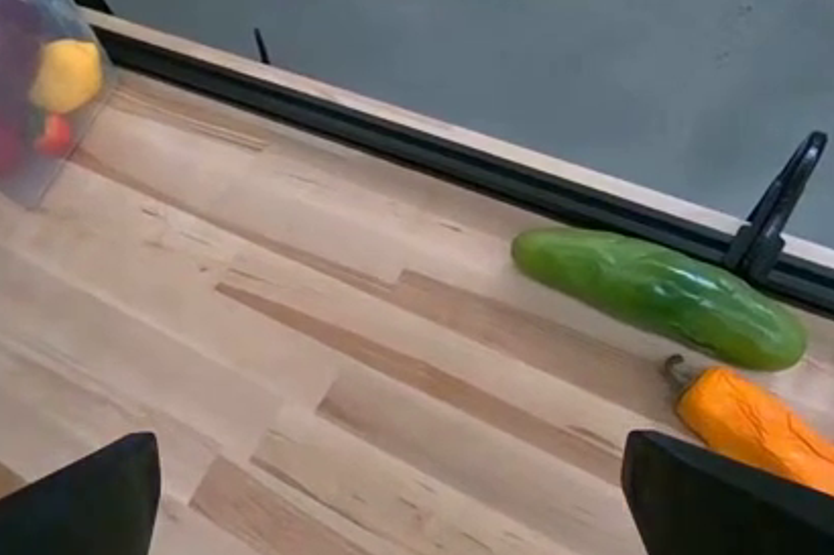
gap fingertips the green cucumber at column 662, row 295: 0.306m
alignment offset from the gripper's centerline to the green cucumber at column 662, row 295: right by 0.165m; down by 0.046m
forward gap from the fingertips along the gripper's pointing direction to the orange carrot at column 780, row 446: 0.195m
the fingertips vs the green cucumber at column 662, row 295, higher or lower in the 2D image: lower
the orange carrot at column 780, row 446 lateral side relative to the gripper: right
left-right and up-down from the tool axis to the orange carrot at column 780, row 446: right by 0.209m; down by 0.107m
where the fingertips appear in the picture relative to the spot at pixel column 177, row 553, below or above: above
